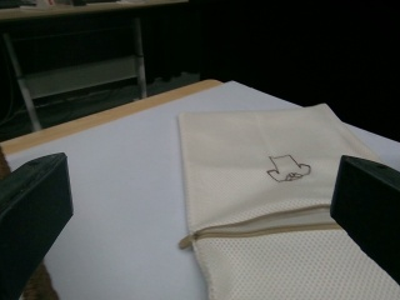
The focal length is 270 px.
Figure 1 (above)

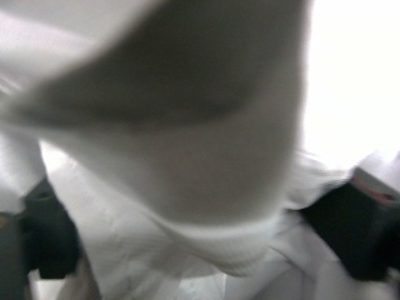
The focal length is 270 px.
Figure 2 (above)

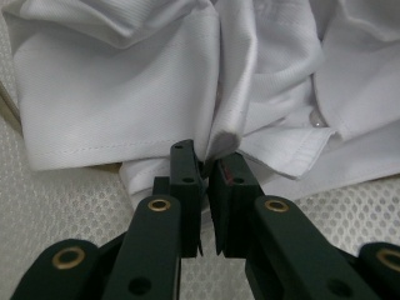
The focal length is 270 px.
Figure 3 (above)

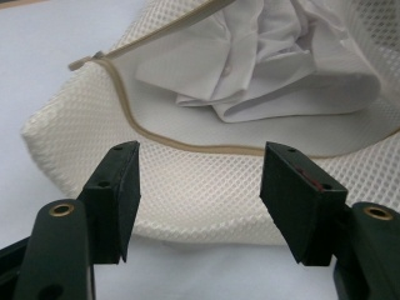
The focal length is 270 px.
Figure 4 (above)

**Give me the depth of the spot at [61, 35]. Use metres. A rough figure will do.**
0.32

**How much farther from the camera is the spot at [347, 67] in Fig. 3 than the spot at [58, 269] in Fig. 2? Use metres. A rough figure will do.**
0.06

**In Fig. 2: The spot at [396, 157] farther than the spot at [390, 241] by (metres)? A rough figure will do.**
0.02

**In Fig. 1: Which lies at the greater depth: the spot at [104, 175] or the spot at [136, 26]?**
spot at [136, 26]

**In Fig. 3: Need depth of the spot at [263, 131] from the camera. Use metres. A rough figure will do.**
0.12

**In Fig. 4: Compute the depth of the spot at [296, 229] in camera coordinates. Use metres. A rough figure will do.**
0.08

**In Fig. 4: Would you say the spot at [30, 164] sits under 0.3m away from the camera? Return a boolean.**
True

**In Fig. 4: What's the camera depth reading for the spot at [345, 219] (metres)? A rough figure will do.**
0.07

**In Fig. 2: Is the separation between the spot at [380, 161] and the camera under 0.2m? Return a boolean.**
True

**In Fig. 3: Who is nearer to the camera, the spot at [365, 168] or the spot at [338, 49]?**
spot at [338, 49]

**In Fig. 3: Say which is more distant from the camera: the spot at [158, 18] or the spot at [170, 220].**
spot at [158, 18]

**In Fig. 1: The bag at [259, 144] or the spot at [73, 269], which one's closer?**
spot at [73, 269]

